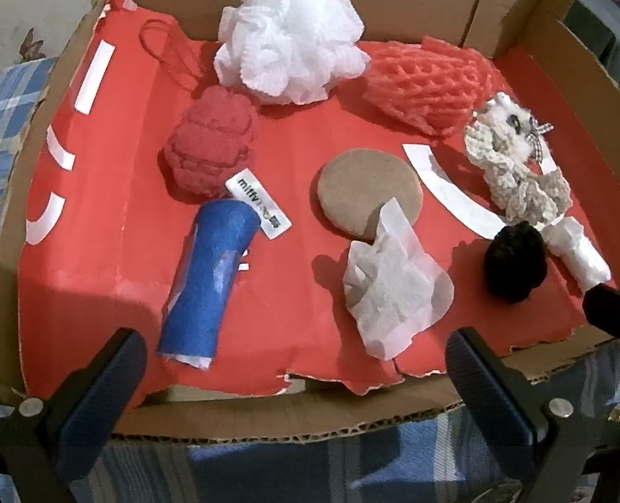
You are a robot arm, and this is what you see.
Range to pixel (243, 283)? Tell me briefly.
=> The camera is 16.1 centimetres from pixel (243, 283).
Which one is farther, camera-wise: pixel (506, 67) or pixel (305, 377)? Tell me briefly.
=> My answer is pixel (506, 67).
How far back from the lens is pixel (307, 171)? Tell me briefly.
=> That's 19.3 centimetres.
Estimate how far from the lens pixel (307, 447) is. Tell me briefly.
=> About 12.9 centimetres.
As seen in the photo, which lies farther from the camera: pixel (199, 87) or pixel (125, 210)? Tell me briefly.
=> Probably pixel (199, 87).
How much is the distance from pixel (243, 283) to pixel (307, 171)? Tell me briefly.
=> That's roughly 7.1 centimetres.
